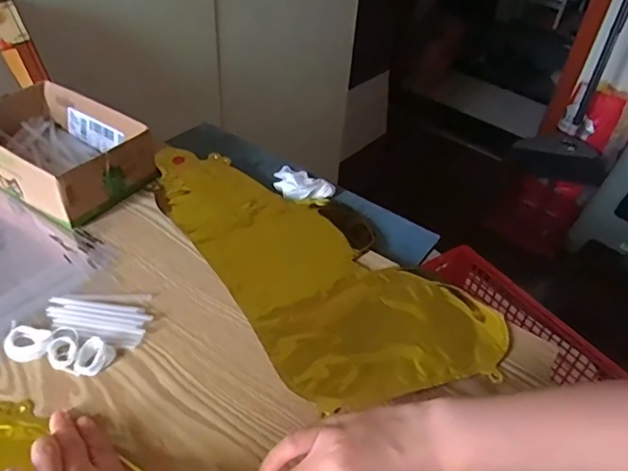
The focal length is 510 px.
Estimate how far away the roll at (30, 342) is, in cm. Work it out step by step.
Edge pixels: (3, 340), (46, 351)
True size ≈ 3.7 cm
Size in pixels = √((46 - 3)² + (351 - 340)²) = 44 px
Distance from the camera = focal length · true size / size in pixels = 510 · 3.7 / 44 = 42.9 cm
